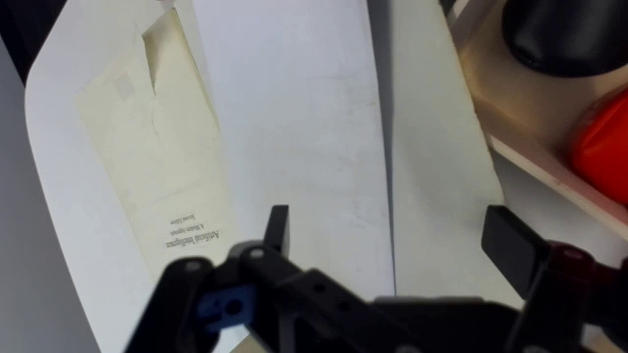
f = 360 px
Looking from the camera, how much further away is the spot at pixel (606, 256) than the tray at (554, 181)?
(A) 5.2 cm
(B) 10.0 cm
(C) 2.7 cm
A
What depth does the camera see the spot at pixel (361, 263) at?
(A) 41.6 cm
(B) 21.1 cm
B
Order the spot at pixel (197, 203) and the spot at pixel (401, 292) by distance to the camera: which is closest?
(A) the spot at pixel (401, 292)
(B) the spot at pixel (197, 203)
A
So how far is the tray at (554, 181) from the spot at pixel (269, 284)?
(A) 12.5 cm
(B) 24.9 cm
A
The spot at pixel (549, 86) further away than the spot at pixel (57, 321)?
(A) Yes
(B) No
B
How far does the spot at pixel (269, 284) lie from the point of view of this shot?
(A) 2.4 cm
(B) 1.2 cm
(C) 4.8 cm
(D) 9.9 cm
D
